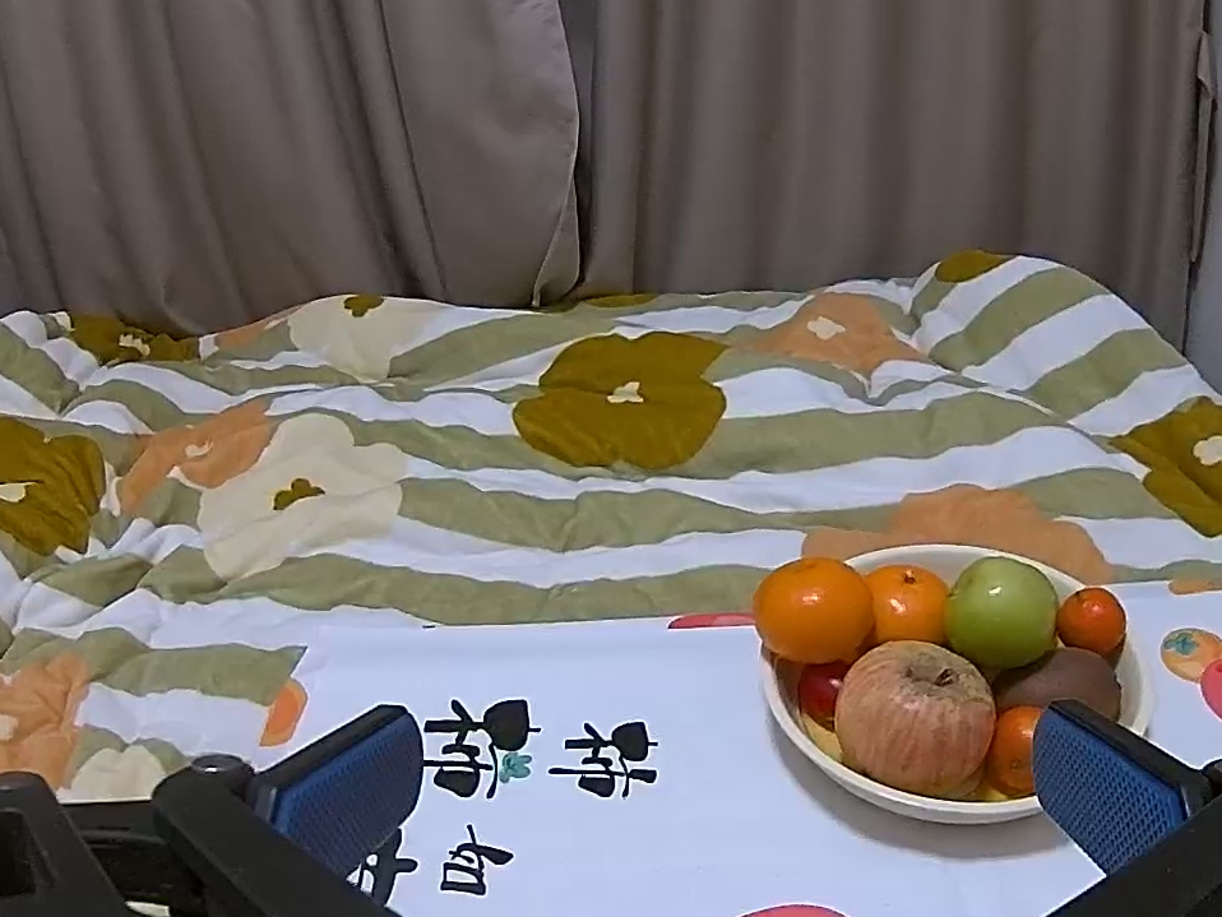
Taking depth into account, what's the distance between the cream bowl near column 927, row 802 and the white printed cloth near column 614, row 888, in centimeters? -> 14.2 cm
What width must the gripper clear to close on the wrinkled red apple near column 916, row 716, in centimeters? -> 7.0 cm
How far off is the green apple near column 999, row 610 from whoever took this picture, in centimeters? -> 43.5 cm
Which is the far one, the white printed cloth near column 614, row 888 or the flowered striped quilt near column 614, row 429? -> The flowered striped quilt
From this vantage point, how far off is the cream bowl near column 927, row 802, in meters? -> 0.385 m
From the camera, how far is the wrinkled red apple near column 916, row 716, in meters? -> 0.389 m
